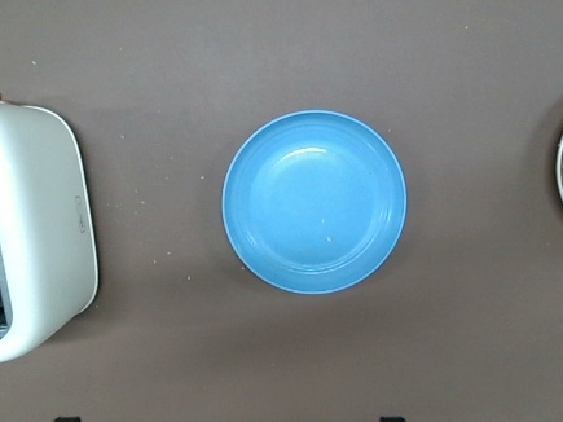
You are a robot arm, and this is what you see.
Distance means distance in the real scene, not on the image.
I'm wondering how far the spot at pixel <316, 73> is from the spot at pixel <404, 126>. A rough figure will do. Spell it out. One hundred thirteen millimetres
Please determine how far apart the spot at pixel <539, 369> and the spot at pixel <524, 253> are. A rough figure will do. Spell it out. One hundred forty-seven millimetres
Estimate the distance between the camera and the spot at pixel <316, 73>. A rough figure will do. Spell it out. Five hundred fifty millimetres
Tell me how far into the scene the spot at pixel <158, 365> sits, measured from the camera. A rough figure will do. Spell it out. Five hundred eighty millimetres
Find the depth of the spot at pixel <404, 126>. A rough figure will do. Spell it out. Five hundred sixty-two millimetres
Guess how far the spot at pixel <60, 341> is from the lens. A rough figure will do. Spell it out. Five hundred seventy millimetres
